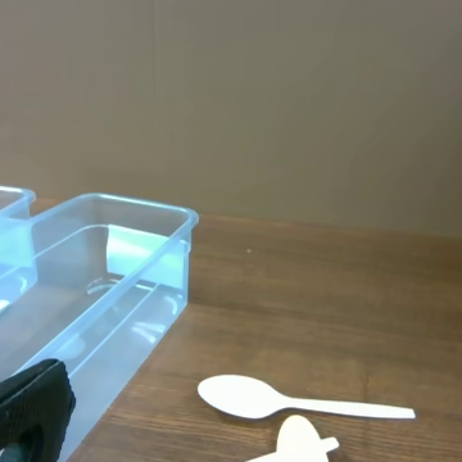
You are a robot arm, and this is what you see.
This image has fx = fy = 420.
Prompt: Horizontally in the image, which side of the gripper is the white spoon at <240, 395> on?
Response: left

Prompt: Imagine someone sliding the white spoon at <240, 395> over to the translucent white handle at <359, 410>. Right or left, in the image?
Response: right

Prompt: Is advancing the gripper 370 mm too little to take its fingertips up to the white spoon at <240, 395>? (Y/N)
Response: N

